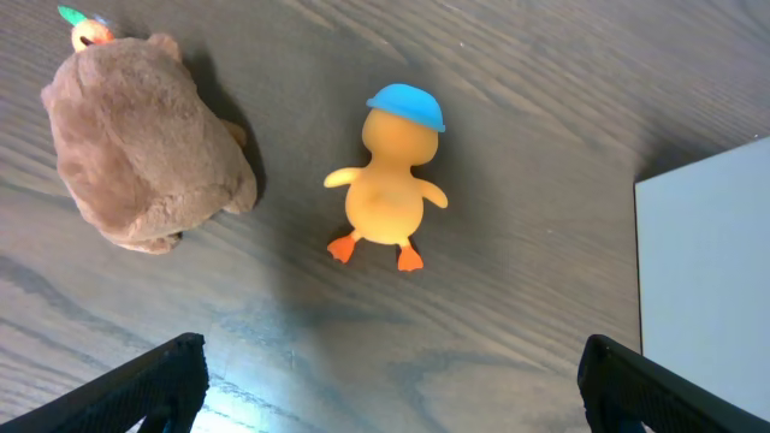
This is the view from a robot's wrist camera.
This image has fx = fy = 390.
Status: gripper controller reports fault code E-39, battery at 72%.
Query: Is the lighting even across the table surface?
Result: No, there is a bright glare near the bottom left and soft shadows around the objects.
Query: If the gripper moves 4 cm in the direction it points, is it still short of the brown plush toy at [138, 138], or not?
Result: Yes.
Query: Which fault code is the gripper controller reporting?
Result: The gripper controller is reporting fault code E-39.
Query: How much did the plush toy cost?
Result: The photo doesn't show a price, so I can't tell what it cost.
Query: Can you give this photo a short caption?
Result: Two toys on a wooden table
